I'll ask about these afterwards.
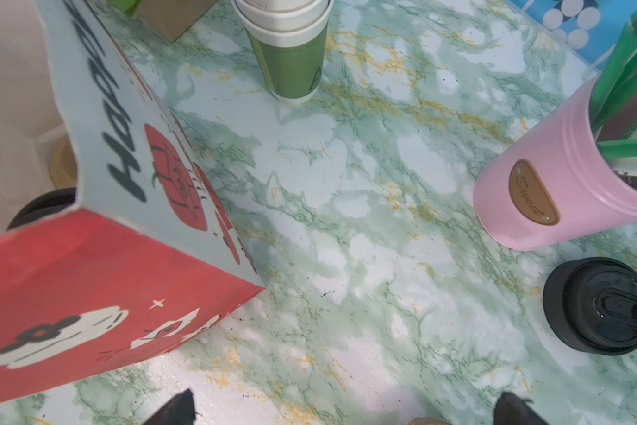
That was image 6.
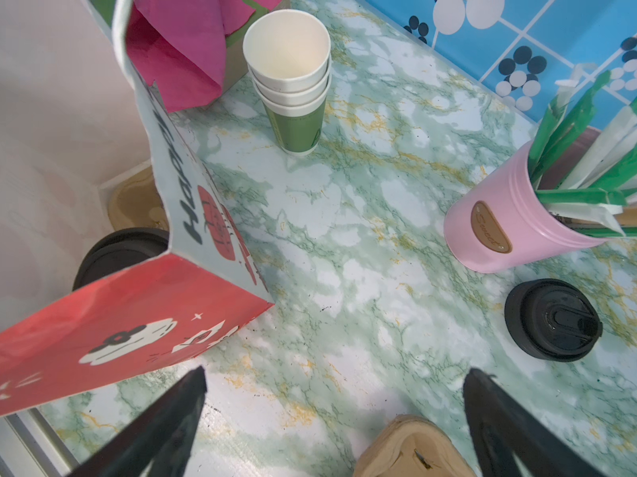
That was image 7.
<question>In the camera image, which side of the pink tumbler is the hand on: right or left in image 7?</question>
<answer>left</answer>
